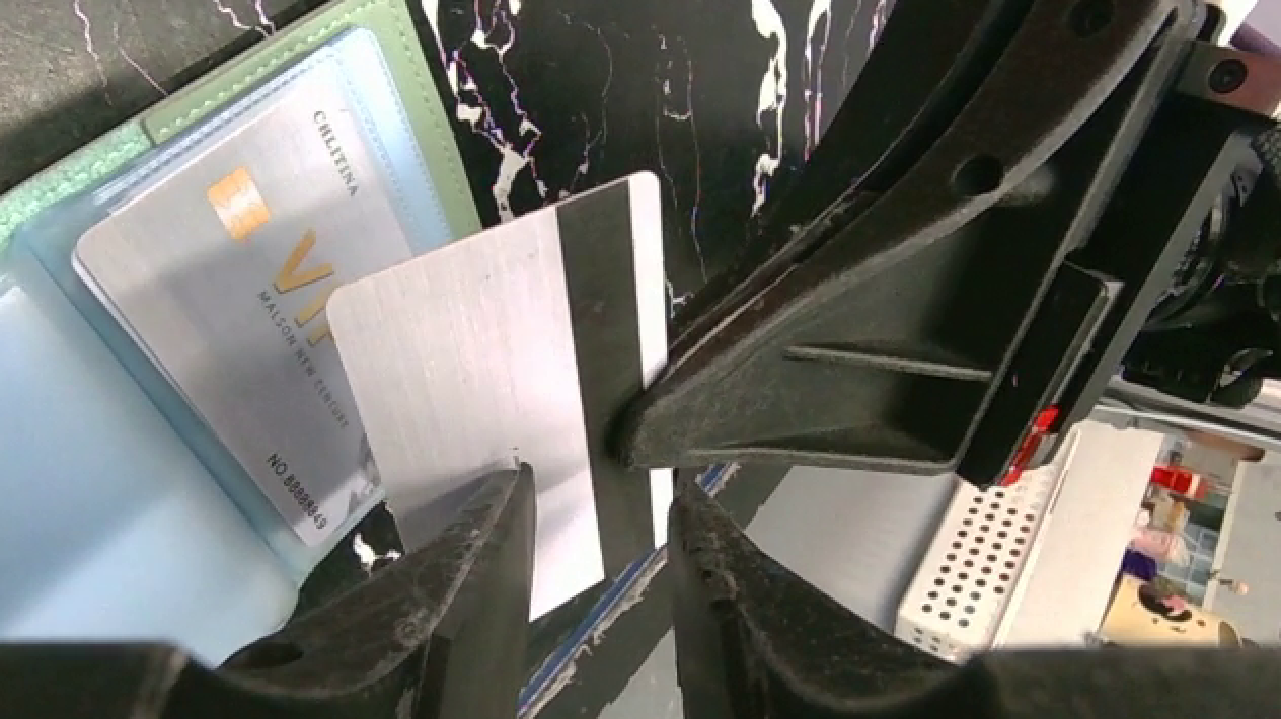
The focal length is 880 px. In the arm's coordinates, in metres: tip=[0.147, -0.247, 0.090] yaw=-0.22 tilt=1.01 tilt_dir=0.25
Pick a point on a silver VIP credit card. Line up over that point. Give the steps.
Silver VIP credit card: pixel (236, 316)
Where the gripper would land: (561, 468)
Gap right in the image ≈ -0.020 m
Gap up in the image ≈ 0.020 m
Image right, in the arm's axes = (cos(yaw), sin(yaw)) = (cos(-0.22), sin(-0.22)) = (0.976, -0.218)
Image up, in the arm's axes = (-sin(yaw), cos(yaw)) = (0.218, 0.976)
Move = gap right * image right + gap up * image up = -0.020 * (0.976, -0.218) + 0.020 * (0.218, 0.976) = (-0.015, 0.024) m
Target = tip + move = (0.147, -0.247) + (-0.015, 0.024) = (0.132, -0.223) m
Length of the move = sqrt((-0.015)^2 + 0.024^2) = 0.028 m
Already lined up (within 0.02 m)? 0.028 >= 0.02, so no
